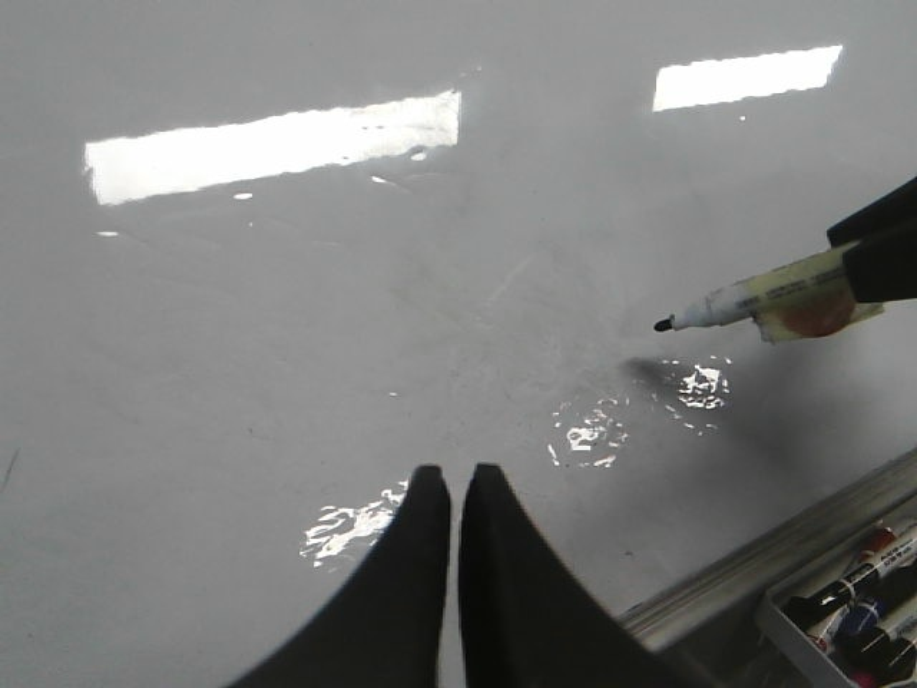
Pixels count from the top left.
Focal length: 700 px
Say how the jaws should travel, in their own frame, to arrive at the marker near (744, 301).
right 121 mm, down 26 mm, forward 178 mm
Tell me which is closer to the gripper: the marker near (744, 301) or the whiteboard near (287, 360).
the whiteboard
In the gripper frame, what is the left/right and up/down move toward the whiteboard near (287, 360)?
left 58 mm, down 29 mm
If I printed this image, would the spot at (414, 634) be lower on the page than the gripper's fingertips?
yes
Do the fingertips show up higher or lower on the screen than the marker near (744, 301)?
lower
